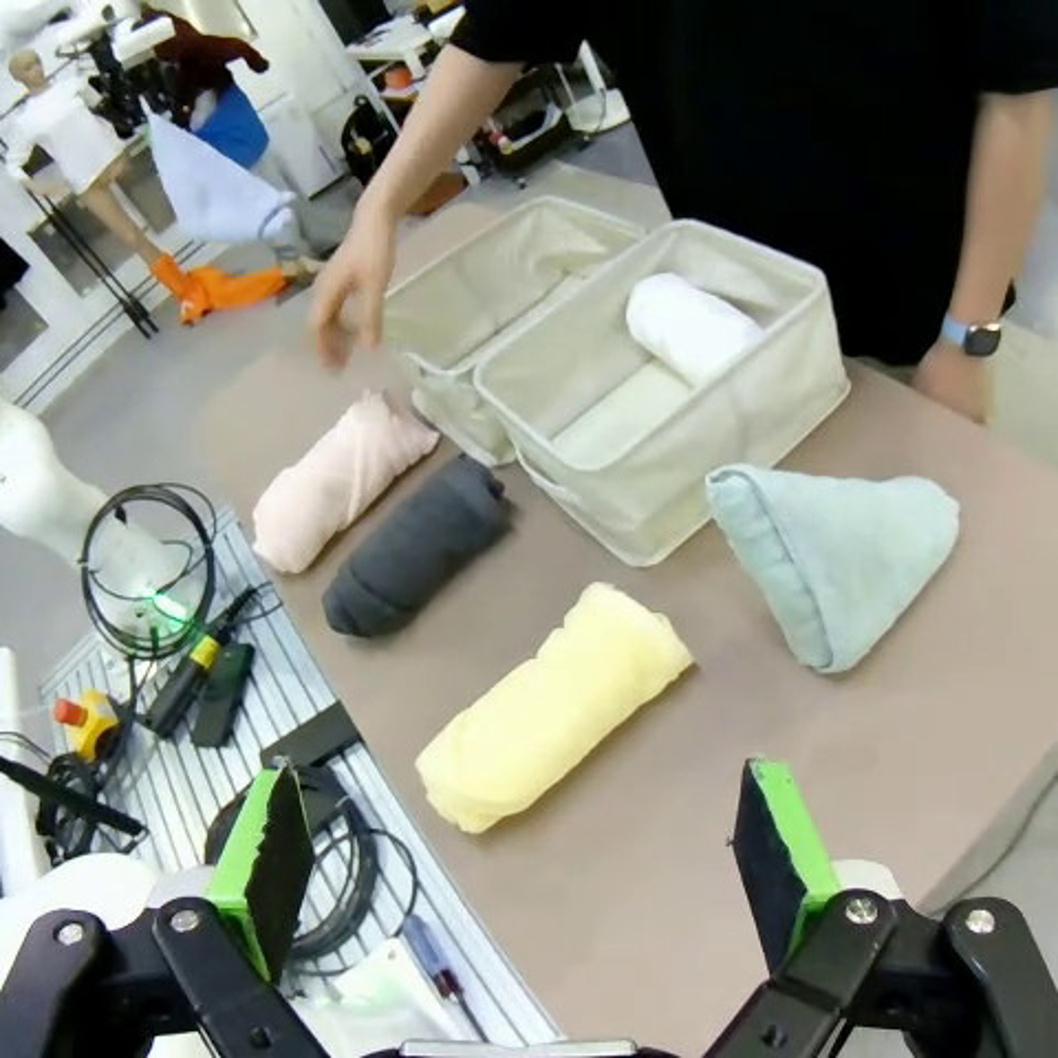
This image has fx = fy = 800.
After spinning the image a full circle, would the pale pink roll at (320, 494) lie left or right of centre?
Left
Panning which way, right or left, would bring the pale pink roll at (320, 494) through the centre of the view before it exits?
Left
